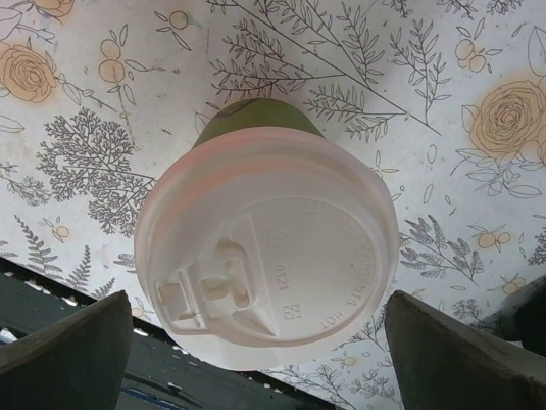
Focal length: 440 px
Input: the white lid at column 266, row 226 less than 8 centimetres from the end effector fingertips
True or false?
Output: true
